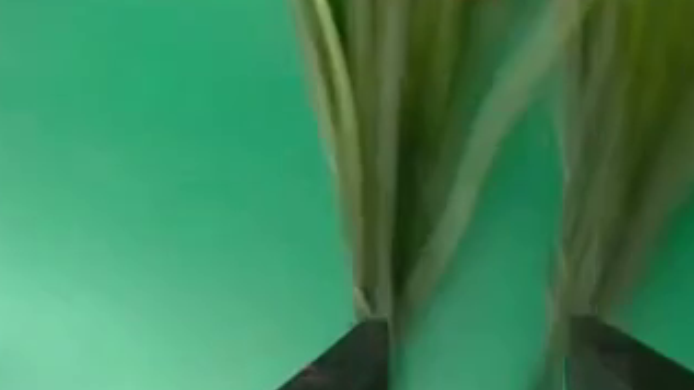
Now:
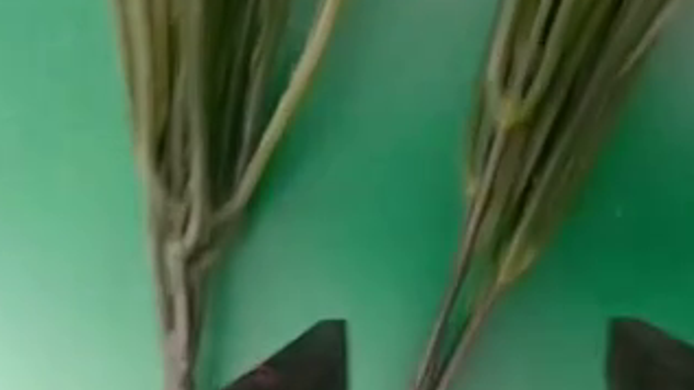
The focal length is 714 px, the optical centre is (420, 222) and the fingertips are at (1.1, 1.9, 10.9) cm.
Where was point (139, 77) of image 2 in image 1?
[352, 226]
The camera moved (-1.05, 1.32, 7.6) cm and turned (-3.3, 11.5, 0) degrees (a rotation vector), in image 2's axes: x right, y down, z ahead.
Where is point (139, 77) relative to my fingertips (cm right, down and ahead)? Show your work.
In image 1: (352, 226)
Lens distortion: small
Without the rotation = (352, 226) rotated by (3.3, -11.5, 0) degrees = (202, 184)
Disparity in y = 184 - 77 = 107 px
Pixels from centre = 184 - 222 = -38 px
Depth = (focal length · move down - pixels from centre · move ahead) / disparity = (714 · 1.32 - (-38) · 7.6) / 107 = (942.48 - (-288.8)) / 107 = 1231.28 / 107 = 11.5 cm
Right of the camera = (x - centre x) · depth / focal length = (139 - 420) · 11.5 / 714 = -4.5 cm
Down from the camera = (y - centre y) · depth / focal length = (77 - 222) · 11.5 / 714 = -2.3 cm
From the fingertips = (right, down, depth) - fingertips = (-4.5, -2.3, 11.5) - (1.1, 1.9, 10.9) = (-5.6, -4.2, 0.6) cm
Would the fingertips close on that exact spot? no
